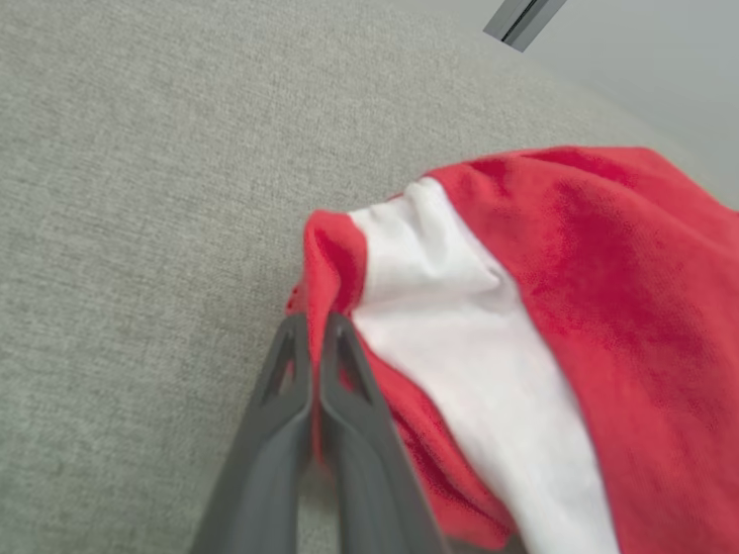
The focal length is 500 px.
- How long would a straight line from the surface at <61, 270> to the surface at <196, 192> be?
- around 4.6 cm
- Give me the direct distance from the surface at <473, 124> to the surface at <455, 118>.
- around 1.1 cm
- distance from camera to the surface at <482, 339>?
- around 12.7 cm
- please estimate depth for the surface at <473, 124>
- around 24.7 cm
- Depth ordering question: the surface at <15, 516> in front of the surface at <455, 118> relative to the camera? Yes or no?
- yes
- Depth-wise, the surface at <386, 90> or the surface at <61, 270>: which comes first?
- the surface at <61, 270>
